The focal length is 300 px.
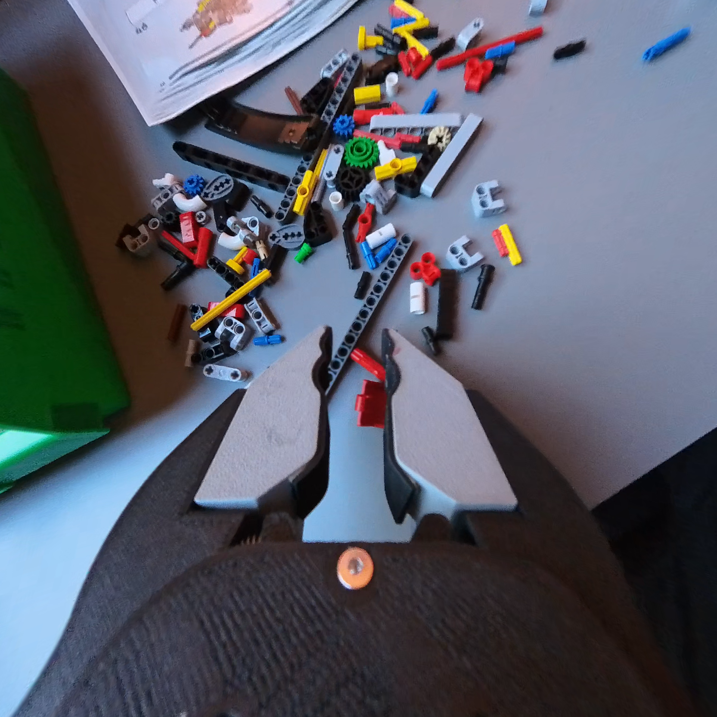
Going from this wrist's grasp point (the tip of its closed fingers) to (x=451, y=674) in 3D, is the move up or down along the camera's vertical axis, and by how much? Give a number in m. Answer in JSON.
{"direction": "down", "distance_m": 0.057}

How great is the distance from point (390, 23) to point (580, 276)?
199mm

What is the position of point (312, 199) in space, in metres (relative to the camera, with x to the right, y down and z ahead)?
(-0.028, -0.096, 0.183)

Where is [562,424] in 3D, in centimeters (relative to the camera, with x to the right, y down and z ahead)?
(10.4, 3.3, 15.3)

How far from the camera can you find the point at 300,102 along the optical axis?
189 millimetres

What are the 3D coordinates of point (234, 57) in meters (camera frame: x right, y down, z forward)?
(-0.084, -0.204, 0.204)

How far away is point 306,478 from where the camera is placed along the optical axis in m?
0.069

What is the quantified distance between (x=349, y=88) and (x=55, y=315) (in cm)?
21.5

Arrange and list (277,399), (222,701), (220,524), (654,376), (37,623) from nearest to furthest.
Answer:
(222,701) < (220,524) < (277,399) < (654,376) < (37,623)

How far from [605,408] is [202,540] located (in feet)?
0.593

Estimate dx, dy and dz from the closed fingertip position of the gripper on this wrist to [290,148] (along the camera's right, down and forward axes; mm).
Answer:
(-41, -112, 30)

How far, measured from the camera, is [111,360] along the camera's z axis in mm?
184

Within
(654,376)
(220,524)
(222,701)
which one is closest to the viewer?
(222,701)

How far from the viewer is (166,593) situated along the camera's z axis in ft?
0.154

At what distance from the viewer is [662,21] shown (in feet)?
0.568

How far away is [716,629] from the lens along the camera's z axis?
0.155 m

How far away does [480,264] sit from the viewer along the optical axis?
169 millimetres

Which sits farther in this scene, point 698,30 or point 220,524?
point 698,30

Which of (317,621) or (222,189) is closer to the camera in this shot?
(317,621)

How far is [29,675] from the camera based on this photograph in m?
0.171

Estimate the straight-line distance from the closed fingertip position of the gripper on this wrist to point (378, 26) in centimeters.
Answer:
20.1

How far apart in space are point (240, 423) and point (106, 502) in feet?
0.547

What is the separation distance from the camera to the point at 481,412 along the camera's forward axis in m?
0.086

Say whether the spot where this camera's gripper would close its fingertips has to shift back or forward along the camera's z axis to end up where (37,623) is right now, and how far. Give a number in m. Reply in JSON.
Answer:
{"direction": "forward", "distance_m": 0.022}

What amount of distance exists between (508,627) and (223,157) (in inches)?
9.80

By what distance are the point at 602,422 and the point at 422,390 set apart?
119 millimetres

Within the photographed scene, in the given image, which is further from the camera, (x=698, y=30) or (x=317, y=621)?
(x=698, y=30)
